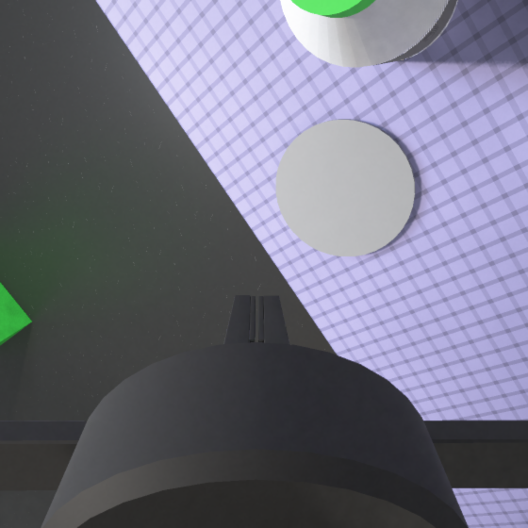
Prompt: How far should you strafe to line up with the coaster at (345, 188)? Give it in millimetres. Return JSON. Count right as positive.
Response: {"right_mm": 53}

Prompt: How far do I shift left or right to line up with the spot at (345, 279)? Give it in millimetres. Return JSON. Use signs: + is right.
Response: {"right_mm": 59}

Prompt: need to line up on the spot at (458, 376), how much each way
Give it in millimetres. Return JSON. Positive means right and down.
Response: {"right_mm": 134, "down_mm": 120}

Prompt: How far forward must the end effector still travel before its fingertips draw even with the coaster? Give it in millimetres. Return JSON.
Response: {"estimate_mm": 129}

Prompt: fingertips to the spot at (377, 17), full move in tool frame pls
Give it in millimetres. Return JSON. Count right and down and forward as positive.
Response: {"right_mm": 36, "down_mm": -88, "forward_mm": 26}

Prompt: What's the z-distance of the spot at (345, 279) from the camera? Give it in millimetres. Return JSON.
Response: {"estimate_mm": 287}

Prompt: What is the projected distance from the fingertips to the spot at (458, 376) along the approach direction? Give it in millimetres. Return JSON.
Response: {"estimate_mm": 94}

